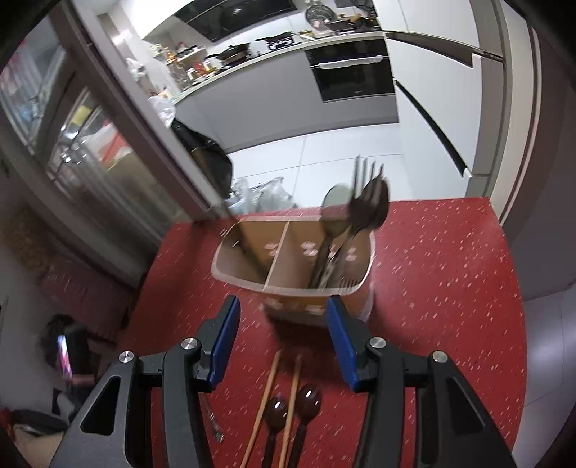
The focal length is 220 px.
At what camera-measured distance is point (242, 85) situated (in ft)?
4.680

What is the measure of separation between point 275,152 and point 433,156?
1352 mm

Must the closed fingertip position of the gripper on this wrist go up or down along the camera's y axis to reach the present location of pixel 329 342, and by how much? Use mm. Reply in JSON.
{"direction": "down", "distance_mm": 86}

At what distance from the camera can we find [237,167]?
5.939 ft

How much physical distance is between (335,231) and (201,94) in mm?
2004

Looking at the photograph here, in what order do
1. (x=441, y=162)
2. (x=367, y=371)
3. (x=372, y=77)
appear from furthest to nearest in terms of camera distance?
(x=372, y=77) > (x=441, y=162) > (x=367, y=371)

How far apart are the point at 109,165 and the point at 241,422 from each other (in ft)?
2.416

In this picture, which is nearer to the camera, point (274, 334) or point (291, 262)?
point (291, 262)

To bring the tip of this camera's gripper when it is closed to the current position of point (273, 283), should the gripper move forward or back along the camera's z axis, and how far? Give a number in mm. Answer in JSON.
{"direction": "forward", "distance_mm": 84}

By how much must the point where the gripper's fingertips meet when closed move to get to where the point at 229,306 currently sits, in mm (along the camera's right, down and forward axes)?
(-26, -8, -28)

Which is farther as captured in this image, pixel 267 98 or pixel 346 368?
pixel 267 98

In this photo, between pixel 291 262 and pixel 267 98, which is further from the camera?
pixel 267 98

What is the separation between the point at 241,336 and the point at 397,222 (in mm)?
300

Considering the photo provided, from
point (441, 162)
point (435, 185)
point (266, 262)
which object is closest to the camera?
point (266, 262)

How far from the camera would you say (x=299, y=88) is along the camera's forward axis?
1.373 meters

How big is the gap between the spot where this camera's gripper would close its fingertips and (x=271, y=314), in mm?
188

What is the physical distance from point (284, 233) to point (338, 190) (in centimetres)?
7.1

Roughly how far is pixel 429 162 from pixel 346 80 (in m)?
1.073

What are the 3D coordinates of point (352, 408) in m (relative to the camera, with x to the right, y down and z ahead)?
(0.082, 0.191, 0.199)

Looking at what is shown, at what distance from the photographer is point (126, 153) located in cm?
49.7

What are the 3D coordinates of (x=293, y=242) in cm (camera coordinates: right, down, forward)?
(1.3, -0.4, 23.5)

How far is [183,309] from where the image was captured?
1.241 feet

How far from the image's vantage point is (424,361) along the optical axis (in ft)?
0.213

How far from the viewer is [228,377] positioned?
0.898ft

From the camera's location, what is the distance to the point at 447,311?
217mm

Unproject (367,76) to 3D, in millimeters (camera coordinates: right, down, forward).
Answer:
(612, -1212, 1153)

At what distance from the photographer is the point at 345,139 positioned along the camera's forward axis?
1.498 meters
